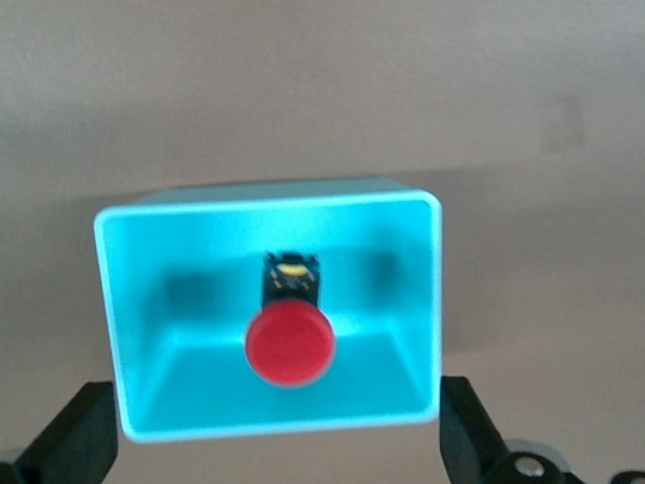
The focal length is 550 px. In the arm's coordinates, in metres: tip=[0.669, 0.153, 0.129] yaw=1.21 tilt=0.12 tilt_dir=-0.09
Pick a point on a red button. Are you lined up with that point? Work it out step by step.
Red button: pixel (290, 346)
Going straight down, the gripper lands at: (286, 290)
Offset right in the picture ≈ 0.003 m
Offset up in the picture ≈ -0.018 m
Picture right, in the arm's axes = (cos(yaw), sin(yaw)) = (cos(1.21), sin(1.21)) = (0.353, 0.936)
Picture up, in the arm's axes = (-sin(yaw), cos(yaw)) = (-0.936, 0.353)
Move = offset right * picture right + offset up * picture up = 0.003 * (0.353, 0.936) + (-0.018) * (-0.936, 0.353) = (0.018, -0.004) m
Goal = tip + move = (0.669, 0.153) + (0.018, -0.004) = (0.687, 0.149) m
Length of the move = sqrt(0.018^2 + (-0.004)^2) = 0.018 m
Lined up (within 0.02 m)? 0.018 < 0.02, so yes
